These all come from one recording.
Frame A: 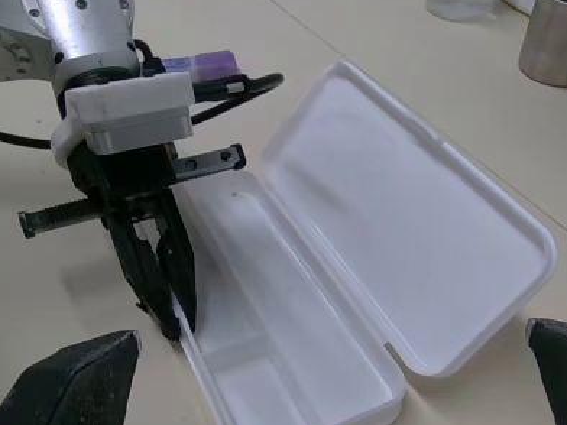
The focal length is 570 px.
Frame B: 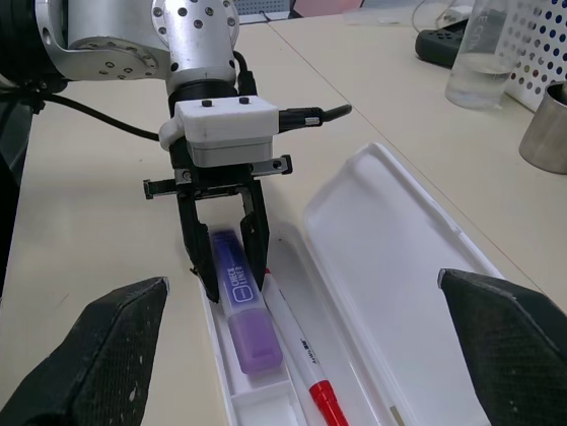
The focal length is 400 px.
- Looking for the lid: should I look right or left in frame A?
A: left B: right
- B
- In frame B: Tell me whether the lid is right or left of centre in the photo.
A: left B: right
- B
